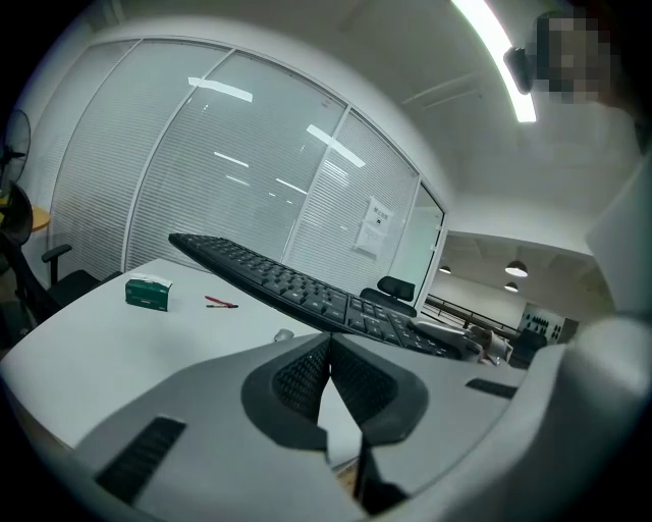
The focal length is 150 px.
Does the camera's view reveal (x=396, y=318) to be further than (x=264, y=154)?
No

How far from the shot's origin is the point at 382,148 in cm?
123.6

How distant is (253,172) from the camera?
83.3 centimetres

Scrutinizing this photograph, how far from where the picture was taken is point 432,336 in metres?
0.172

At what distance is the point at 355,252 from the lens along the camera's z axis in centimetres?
130.6

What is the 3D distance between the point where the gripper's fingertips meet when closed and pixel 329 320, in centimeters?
3.6

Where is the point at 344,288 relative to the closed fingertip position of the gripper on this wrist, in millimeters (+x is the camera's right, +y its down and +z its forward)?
(143, 200, 1222)

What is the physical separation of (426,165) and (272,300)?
91.99 inches

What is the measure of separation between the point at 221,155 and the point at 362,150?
1074mm

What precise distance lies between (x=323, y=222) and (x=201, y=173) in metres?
0.874

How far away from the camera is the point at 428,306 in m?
4.686

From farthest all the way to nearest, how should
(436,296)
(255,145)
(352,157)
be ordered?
(436,296), (352,157), (255,145)

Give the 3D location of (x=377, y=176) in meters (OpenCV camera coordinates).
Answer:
(0.451, -0.749, 1.264)

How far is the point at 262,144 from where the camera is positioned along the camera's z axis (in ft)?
2.663

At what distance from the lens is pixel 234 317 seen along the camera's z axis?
0.547 meters

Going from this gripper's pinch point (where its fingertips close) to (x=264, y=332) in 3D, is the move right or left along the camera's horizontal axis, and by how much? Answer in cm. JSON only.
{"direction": "left", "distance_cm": 25.3}

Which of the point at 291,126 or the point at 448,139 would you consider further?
the point at 448,139

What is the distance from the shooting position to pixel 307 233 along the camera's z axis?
1.082 meters

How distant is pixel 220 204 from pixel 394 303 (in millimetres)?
1407

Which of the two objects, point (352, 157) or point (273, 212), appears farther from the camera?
point (352, 157)

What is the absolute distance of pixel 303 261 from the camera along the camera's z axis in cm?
111.0

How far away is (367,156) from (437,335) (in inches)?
56.40

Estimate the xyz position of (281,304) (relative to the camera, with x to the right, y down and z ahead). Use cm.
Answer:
(-4.7, 4.7, 15.1)

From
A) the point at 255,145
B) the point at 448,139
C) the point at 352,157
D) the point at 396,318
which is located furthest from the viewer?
the point at 448,139

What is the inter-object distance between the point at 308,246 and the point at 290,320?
558 millimetres

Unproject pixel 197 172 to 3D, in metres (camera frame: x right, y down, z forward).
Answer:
(-0.780, -0.518, 0.682)

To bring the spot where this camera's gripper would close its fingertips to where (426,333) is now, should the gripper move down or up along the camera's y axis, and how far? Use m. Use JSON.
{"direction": "down", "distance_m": 0.048}
